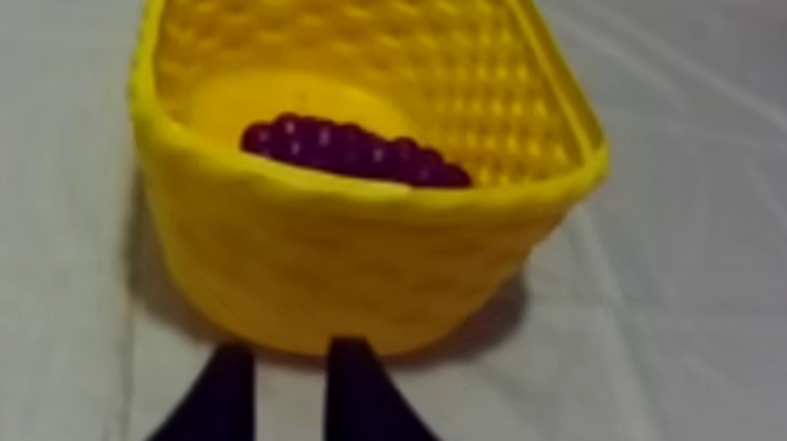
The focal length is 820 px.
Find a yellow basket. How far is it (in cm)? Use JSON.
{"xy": [335, 15], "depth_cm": 43.1}
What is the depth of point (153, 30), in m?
0.265
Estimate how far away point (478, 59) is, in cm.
39.6
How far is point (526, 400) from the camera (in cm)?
32.2
